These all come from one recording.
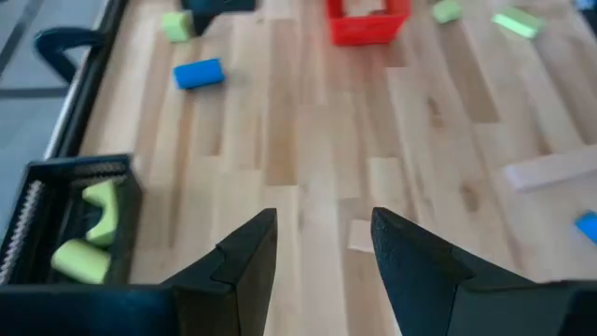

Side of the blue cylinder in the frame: left.
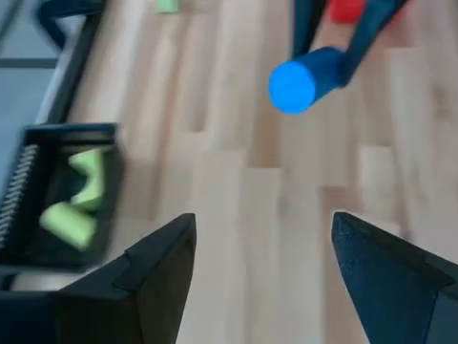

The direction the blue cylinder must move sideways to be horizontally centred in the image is left.
